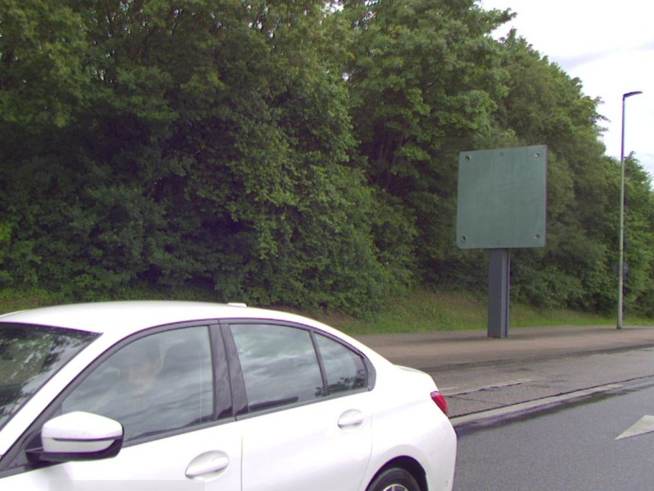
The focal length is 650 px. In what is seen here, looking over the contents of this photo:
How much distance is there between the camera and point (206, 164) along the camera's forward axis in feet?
59.6

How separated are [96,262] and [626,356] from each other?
14.8 metres

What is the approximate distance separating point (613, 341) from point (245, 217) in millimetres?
12978

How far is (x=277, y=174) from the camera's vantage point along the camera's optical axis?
18.3 metres

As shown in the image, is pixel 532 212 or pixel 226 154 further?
pixel 532 212

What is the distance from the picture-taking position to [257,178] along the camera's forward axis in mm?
17892

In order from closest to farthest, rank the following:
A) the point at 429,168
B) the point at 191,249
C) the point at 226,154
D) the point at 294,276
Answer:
the point at 226,154, the point at 191,249, the point at 294,276, the point at 429,168

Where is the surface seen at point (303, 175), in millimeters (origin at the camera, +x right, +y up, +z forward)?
(-740, 1965, 19458)

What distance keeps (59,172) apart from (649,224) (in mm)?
38324

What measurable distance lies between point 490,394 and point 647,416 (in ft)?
7.00

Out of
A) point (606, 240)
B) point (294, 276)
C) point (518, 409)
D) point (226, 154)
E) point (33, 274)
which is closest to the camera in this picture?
point (518, 409)

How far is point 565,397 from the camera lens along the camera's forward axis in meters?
10.8

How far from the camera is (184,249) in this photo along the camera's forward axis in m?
18.9

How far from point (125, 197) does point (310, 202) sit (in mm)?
5764

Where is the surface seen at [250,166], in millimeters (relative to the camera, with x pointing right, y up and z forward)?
(-2039, 2017, 17400)

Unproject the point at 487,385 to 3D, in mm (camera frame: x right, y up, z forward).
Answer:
(2665, -2317, 11721)

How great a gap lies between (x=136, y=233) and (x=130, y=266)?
4.72 ft

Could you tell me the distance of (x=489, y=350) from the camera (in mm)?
17630

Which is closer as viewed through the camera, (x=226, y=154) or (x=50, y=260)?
(x=50, y=260)

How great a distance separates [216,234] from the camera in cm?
2187

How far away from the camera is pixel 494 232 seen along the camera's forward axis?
75.8 ft

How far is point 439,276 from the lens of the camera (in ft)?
104

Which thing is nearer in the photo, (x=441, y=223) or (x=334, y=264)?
(x=334, y=264)
